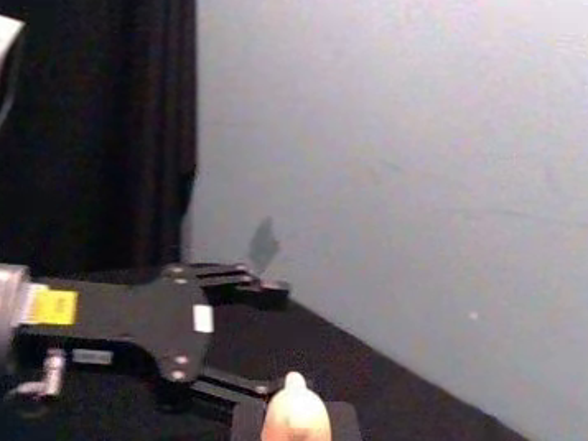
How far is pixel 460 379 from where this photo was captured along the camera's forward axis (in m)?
0.57

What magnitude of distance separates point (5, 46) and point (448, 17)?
41.4cm

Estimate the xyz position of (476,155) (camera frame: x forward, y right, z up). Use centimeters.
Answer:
(54.4, 15.1, 5.4)

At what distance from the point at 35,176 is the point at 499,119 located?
2.183 ft

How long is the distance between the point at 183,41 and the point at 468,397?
2.065 ft

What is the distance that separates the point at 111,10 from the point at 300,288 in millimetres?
493

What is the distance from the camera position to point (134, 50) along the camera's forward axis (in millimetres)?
936

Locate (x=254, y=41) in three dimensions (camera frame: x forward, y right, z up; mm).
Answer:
(812, -50, 224)

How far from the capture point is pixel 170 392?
0.31 meters

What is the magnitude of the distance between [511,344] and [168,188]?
58.0cm

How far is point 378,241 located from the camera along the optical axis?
0.65 meters

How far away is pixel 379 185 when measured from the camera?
2.110 ft

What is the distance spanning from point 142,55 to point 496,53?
56.6 cm

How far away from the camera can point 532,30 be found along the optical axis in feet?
1.62

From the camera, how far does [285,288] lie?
0.39 meters

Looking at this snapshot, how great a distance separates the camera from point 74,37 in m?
0.90

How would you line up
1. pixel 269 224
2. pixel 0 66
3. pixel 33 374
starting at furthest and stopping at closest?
1. pixel 269 224
2. pixel 33 374
3. pixel 0 66

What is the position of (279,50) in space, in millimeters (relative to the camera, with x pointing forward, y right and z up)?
(768, -18, 202)

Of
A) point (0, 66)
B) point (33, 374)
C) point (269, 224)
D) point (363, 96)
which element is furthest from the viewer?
point (269, 224)

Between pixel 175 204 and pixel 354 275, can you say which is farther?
pixel 175 204

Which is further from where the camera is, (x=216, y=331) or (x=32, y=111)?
(x=32, y=111)

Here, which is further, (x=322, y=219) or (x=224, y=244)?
(x=224, y=244)

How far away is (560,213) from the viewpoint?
0.48m
